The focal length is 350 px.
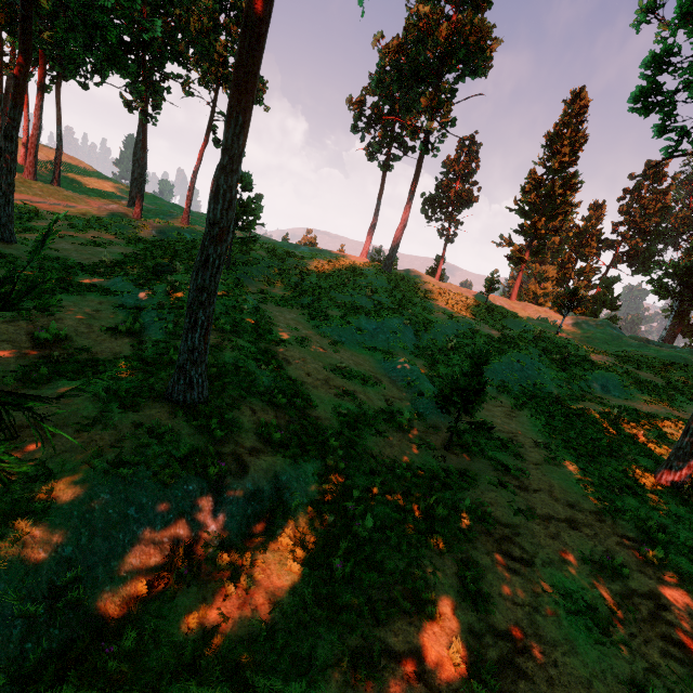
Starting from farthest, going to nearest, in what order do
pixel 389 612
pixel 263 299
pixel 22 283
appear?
pixel 263 299, pixel 22 283, pixel 389 612

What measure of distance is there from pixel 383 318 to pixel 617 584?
14916mm

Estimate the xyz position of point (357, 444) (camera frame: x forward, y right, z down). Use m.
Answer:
(10.38, 0.34, 2.93)

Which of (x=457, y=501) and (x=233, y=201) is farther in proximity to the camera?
(x=457, y=501)

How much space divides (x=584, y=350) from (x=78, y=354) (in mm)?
28764

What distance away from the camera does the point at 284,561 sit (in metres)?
6.17

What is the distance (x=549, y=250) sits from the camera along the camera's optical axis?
6150cm

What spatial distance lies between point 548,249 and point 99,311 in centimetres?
7063

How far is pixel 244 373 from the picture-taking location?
11.1m

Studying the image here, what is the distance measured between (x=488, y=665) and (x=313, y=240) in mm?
55957

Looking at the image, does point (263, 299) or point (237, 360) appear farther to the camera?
point (263, 299)

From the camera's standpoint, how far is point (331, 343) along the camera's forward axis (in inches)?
699

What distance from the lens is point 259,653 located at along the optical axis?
473 centimetres

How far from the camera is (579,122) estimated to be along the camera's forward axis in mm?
40312

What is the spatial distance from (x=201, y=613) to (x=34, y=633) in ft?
6.31

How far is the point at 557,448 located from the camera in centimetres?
1330

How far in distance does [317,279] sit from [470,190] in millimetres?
32659

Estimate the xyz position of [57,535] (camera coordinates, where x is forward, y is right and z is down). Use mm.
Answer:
(4812, -4008, 2624)

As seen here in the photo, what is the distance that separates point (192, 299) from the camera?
768cm

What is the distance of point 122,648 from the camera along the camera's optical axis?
4.31 metres

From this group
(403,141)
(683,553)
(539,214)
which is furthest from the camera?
(403,141)

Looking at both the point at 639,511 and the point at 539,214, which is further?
the point at 539,214

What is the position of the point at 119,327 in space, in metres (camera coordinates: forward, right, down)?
(11.66, -7.64, -0.64)
